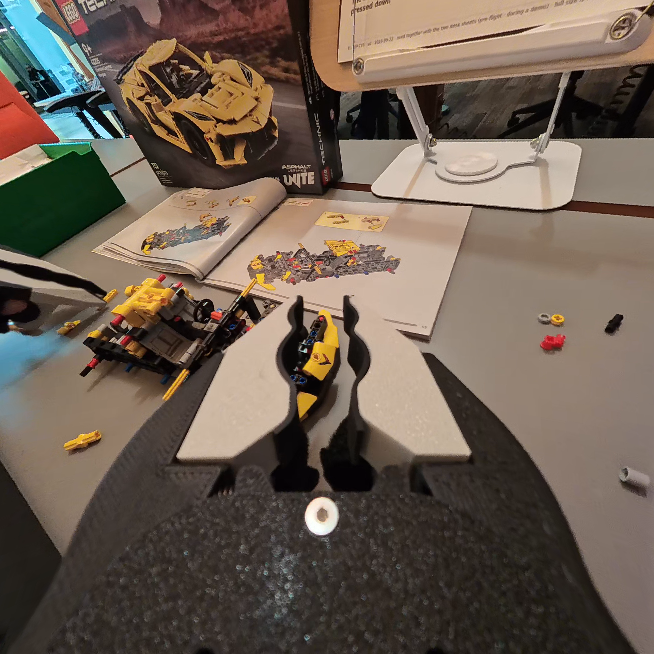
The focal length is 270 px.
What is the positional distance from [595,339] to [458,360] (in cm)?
9.2

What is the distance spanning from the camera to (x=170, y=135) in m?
0.451

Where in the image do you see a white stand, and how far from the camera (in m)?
(478, 173), 0.341 m

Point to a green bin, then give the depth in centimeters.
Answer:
[53, 198], 45.2 centimeters

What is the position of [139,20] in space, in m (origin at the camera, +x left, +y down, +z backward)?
(0.233, -0.381, -0.341)

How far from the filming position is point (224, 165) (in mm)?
445

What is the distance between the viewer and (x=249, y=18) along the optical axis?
0.942 feet

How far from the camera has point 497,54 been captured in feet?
0.679

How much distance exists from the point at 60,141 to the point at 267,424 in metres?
1.737

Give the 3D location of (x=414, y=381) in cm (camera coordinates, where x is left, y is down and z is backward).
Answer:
(-2.6, 1.6, -8.3)

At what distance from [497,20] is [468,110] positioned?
2.706 meters

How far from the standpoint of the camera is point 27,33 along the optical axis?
4065 mm

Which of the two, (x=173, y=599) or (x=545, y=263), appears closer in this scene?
(x=173, y=599)

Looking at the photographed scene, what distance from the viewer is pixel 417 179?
37.4 centimetres

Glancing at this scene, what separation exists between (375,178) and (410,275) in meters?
0.224

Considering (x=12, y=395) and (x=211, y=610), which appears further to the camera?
(x=12, y=395)

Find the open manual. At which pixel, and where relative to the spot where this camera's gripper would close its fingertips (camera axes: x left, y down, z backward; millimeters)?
(354, 254), offset (-30, -64, -148)

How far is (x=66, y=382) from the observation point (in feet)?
0.876

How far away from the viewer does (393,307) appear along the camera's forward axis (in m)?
0.243

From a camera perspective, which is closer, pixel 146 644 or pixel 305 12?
pixel 146 644
